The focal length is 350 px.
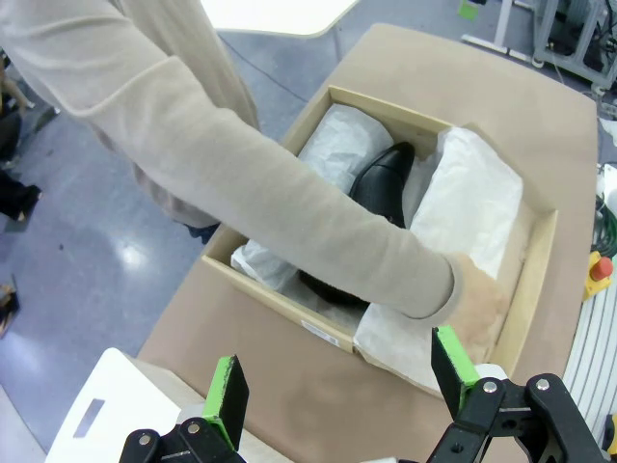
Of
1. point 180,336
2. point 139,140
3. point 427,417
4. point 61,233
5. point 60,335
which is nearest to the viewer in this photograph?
point 139,140

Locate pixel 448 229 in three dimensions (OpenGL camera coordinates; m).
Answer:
(0.176, 0.010, -0.417)

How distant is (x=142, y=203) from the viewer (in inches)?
73.21

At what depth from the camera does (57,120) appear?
247.3 cm

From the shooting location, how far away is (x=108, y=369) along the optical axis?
35.7 cm

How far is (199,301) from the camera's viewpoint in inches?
20.87

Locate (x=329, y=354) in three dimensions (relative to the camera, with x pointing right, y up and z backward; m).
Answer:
(0.029, -0.163, -0.470)

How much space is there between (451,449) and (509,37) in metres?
2.84

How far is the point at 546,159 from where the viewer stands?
1.794 feet

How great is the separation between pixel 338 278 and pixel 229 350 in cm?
27.4

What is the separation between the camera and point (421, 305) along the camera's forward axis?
12.28 inches

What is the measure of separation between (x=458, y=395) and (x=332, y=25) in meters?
0.94

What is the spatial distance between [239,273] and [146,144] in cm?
19.8

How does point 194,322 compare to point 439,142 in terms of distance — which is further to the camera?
point 194,322

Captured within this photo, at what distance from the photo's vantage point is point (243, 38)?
87.56 inches

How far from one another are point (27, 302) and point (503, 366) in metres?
2.52

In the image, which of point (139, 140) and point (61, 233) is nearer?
point (139, 140)

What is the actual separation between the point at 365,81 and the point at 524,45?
2189mm

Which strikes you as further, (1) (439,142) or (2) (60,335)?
(2) (60,335)

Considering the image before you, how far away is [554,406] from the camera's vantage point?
0.07 metres

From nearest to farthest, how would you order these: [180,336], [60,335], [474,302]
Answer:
[474,302]
[180,336]
[60,335]

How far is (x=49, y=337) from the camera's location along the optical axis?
1.62 meters

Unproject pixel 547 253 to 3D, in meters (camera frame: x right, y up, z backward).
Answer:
(0.355, -0.024, -0.438)
